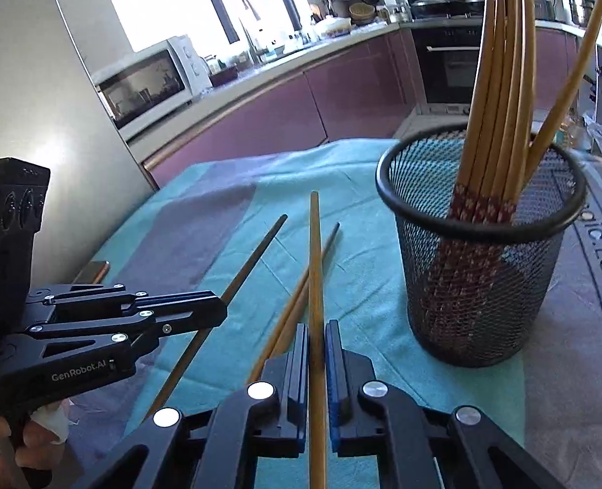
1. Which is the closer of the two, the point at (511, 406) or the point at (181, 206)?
point at (511, 406)
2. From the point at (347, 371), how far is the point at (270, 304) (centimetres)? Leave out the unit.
13.6
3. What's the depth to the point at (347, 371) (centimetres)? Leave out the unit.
8.5
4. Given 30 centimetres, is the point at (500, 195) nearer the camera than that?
Yes
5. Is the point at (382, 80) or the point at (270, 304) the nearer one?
point at (270, 304)
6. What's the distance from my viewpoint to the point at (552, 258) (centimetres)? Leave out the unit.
8.6
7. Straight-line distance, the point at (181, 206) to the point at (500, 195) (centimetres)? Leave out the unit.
38.8
